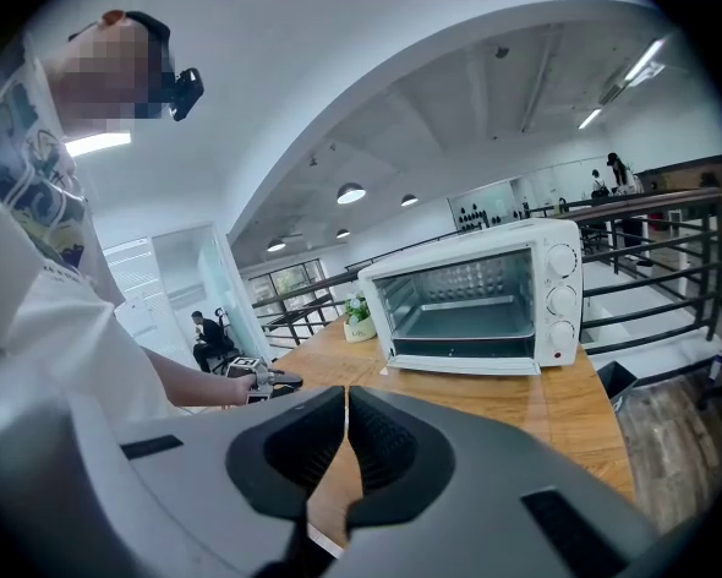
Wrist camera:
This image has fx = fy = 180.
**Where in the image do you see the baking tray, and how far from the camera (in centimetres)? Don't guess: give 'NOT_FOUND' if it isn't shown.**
<468, 316>, 44 cm

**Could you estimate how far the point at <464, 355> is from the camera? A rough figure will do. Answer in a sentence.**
Seen from the camera, the point at <464, 355> lies at a depth of 37 cm.

